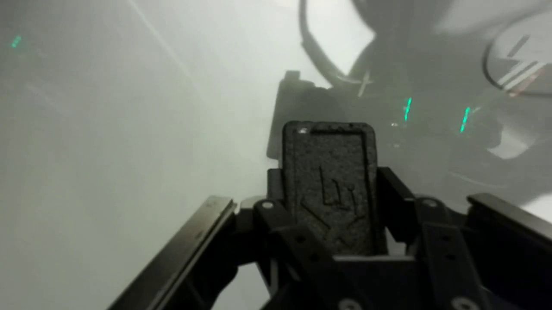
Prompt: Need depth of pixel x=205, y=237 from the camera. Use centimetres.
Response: Seen from the camera, pixel x=205, y=237 lies at a depth of 10.2 centimetres.

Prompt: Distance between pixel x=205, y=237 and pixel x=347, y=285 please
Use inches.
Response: The real-world distance between pixel x=205, y=237 and pixel x=347, y=285 is approximately 1.9 inches.

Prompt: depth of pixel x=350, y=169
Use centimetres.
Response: The depth of pixel x=350, y=169 is 16.6 centimetres.

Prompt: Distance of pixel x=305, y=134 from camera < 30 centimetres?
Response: yes

